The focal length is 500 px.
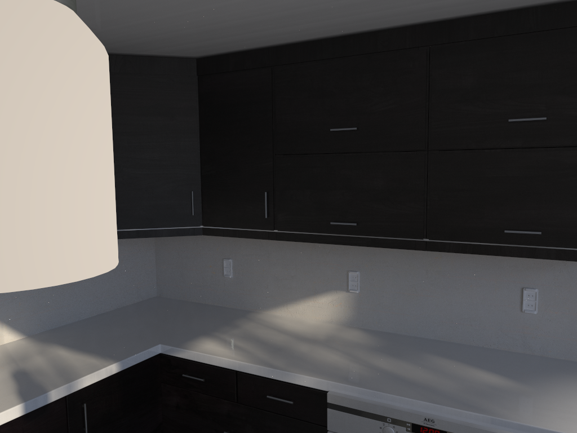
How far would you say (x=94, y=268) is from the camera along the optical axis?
0.24 metres

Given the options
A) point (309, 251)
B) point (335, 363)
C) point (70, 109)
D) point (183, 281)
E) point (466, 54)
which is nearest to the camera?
point (70, 109)

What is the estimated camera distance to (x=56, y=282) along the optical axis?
22 centimetres

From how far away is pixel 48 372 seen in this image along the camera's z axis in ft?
6.77

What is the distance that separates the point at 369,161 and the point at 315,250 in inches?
28.1

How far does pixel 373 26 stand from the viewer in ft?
6.66

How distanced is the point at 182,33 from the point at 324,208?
0.97 meters

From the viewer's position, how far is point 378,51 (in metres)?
2.07

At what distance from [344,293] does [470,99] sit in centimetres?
117

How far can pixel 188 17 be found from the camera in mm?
1887

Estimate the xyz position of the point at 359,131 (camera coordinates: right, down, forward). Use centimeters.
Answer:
(31, -40, 214)

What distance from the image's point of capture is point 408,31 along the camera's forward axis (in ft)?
6.56

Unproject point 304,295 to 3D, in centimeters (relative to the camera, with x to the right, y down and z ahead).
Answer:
(9, 39, 275)

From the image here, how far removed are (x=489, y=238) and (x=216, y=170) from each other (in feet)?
4.40

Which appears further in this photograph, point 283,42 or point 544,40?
point 283,42

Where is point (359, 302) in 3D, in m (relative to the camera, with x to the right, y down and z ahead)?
(0.37, 0.41, 2.59)

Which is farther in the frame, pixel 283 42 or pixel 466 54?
pixel 283 42

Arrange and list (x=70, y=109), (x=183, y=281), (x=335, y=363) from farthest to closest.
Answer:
(x=183, y=281)
(x=335, y=363)
(x=70, y=109)

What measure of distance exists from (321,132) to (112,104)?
3.44 ft

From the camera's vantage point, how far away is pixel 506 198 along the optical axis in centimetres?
188

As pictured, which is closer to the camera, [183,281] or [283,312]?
[283,312]

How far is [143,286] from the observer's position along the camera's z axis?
319 cm

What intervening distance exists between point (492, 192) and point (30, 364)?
6.70 ft
